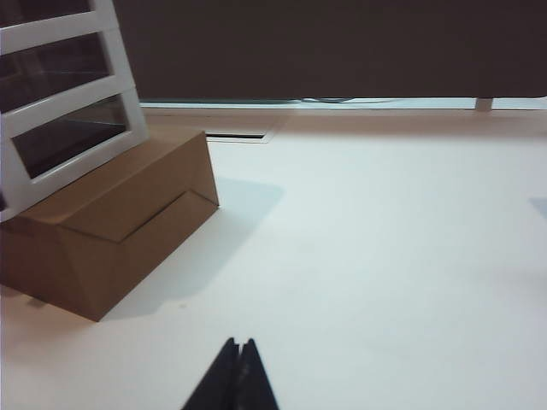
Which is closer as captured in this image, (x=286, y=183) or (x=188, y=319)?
(x=188, y=319)

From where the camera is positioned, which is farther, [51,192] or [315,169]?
[315,169]

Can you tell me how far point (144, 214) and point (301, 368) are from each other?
17.5 cm

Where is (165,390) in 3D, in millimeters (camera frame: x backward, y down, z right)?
(-249, 119, -72)

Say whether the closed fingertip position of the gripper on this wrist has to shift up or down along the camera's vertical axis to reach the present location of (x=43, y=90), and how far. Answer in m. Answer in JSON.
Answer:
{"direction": "up", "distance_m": 0.121}

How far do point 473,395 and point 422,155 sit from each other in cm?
32.9

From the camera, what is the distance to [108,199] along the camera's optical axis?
289mm

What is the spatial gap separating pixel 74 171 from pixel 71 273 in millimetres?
85

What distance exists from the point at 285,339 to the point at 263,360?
22 millimetres

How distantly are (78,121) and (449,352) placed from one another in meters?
0.339

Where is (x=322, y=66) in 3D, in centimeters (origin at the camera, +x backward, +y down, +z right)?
(-63.6, -22.5, 7.2)

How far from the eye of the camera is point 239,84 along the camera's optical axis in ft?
2.280

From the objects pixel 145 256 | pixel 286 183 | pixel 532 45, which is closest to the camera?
pixel 145 256

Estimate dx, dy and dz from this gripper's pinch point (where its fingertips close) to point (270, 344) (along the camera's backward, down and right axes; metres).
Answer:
(-0.176, 0.061, 0.003)

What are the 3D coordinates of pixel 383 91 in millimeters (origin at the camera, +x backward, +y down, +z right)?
(-632, -182, 170)

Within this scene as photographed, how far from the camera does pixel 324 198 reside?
0.431 m

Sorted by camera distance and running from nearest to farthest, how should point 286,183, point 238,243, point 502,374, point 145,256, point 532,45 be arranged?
point 502,374 < point 145,256 < point 238,243 < point 286,183 < point 532,45

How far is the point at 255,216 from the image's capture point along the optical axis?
413 mm

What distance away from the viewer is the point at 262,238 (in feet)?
1.239

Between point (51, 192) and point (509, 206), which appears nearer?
point (51, 192)

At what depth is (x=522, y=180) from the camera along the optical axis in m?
0.425

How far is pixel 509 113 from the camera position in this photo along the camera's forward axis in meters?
0.593

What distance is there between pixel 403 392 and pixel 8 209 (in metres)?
0.284

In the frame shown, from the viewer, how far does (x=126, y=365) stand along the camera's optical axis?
0.268m

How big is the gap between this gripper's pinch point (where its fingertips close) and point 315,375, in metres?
0.173

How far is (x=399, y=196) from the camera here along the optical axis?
1.381 ft

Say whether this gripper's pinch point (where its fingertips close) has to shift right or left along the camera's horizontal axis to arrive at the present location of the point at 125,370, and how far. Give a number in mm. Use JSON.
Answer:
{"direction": "left", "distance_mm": 95}
